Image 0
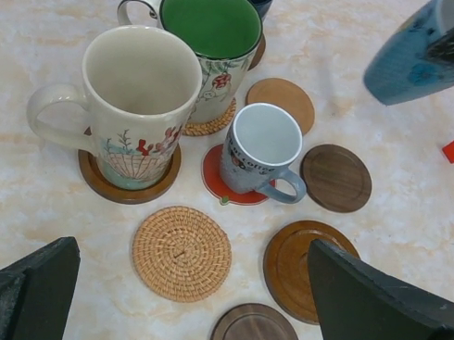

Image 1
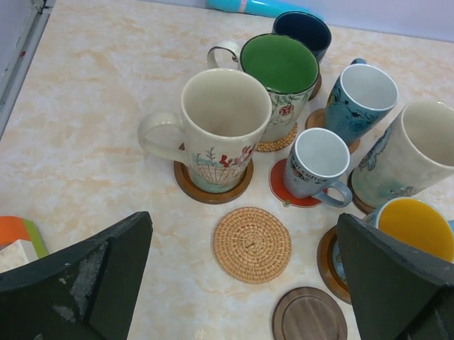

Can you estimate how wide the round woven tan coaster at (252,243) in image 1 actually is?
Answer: 10.1 centimeters.
